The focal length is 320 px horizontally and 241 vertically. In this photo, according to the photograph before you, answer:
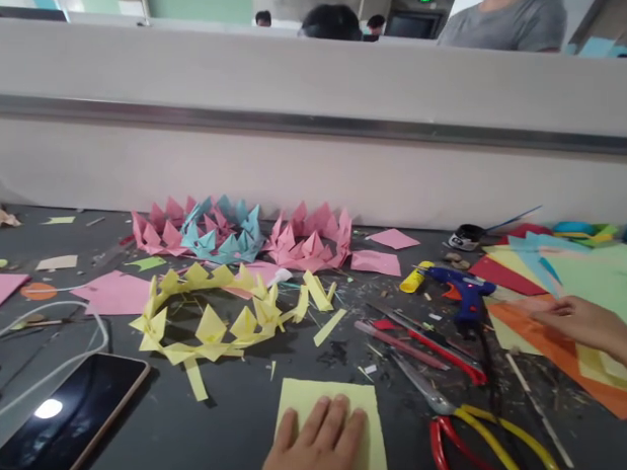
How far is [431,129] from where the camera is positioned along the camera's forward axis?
602 mm

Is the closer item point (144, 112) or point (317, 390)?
point (317, 390)

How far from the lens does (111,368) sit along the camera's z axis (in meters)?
0.323

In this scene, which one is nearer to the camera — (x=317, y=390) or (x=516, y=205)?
(x=317, y=390)

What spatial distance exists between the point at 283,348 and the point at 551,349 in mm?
361

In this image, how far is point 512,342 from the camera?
0.435 m

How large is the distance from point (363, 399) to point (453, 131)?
609 millimetres

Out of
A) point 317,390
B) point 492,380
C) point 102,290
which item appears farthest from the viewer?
point 102,290

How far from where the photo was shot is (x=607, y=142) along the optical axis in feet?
2.331

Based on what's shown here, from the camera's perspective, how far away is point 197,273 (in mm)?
442

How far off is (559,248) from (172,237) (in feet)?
2.528

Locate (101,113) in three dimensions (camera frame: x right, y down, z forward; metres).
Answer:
(-0.370, -0.276, 0.564)

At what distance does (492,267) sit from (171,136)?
66.3cm

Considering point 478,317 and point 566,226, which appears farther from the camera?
point 566,226

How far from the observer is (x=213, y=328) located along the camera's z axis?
0.345 m

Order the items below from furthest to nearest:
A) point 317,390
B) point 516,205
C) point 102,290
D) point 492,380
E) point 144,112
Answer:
point 516,205
point 144,112
point 102,290
point 492,380
point 317,390

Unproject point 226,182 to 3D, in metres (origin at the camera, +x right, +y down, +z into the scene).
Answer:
(-0.170, -0.131, 0.622)

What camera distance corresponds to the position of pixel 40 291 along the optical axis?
42.6cm

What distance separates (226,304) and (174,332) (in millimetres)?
85

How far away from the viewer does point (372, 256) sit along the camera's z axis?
597 mm

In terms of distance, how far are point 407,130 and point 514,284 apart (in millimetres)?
407

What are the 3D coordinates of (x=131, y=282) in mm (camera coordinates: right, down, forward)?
(-280, 98, 467)

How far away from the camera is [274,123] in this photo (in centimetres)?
58.9
